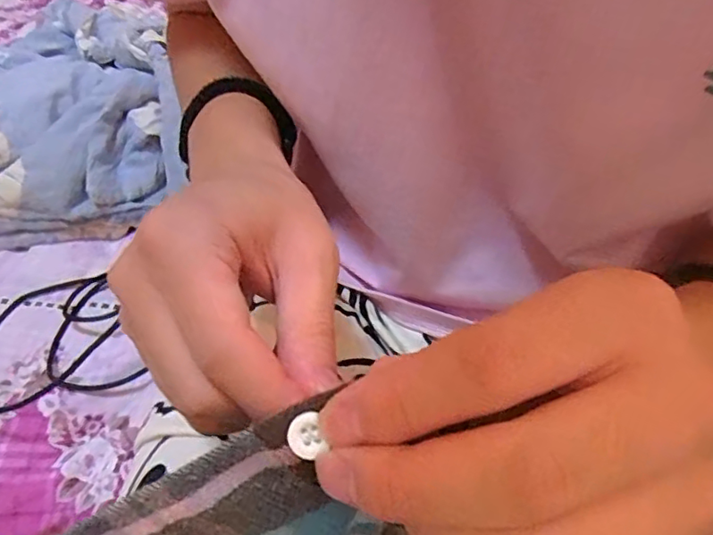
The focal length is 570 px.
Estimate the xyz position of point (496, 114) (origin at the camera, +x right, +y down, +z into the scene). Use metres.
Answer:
(0.063, -0.069, 0.253)

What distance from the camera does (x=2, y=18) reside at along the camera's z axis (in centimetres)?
104.6

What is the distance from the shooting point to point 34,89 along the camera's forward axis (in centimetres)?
62.1

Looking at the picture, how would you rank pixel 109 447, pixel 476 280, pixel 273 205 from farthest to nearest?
pixel 109 447
pixel 476 280
pixel 273 205

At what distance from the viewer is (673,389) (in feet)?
0.413

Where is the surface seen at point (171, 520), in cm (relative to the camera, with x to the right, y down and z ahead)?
(-5.1, 7.0, 16.0)

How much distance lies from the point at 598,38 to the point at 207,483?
7.91 inches

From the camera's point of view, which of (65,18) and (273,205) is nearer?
(273,205)

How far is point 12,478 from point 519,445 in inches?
19.08

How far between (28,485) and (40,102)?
39.2 centimetres

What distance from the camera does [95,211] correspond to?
0.592m

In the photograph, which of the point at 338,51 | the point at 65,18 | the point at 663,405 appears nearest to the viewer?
the point at 663,405

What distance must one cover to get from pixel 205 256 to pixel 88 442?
1.249ft

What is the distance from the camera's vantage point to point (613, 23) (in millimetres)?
204

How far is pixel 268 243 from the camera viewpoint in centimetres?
19.7

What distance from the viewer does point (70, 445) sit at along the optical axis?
0.477 meters

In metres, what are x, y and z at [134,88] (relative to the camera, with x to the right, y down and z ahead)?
(-0.237, -0.191, 0.600)

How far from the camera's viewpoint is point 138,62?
61.2 cm

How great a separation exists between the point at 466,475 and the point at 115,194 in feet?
1.848

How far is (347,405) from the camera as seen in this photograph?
0.449ft

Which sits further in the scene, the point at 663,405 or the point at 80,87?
the point at 80,87

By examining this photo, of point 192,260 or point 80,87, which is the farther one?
point 80,87

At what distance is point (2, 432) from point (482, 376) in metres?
0.502
